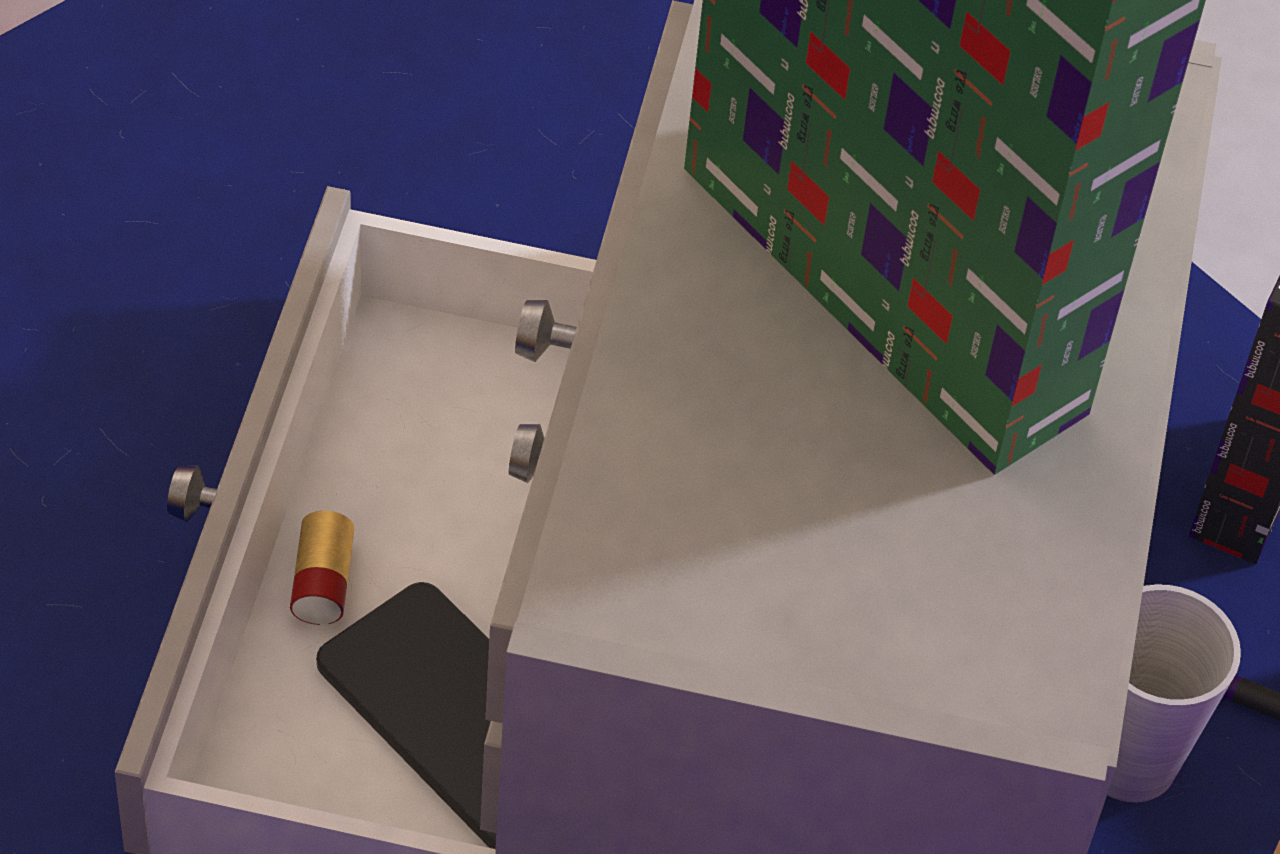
The spot at pixel (213, 608) appears at a camera distance of 1.55 m.
The estimated depth of the battery at (322, 567) from the camera is 1.61 m.
The range from the camera to the cup at (1171, 667) is 1.60 m.
The spot at pixel (476, 99) appears at a camera distance of 1.85 m.
A straight line from the battery at (322, 567) to the cup at (1171, 667) would be 0.41 m long.
